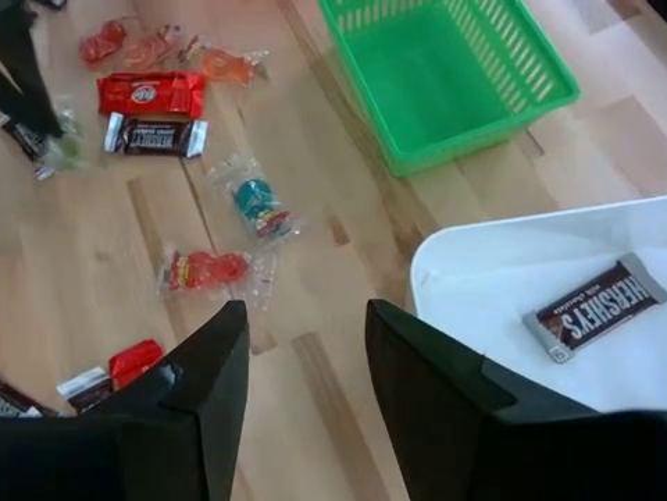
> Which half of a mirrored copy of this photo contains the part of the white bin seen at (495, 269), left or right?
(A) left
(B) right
A
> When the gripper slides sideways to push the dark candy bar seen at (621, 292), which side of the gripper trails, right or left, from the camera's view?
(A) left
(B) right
A
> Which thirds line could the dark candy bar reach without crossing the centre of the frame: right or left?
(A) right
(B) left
A
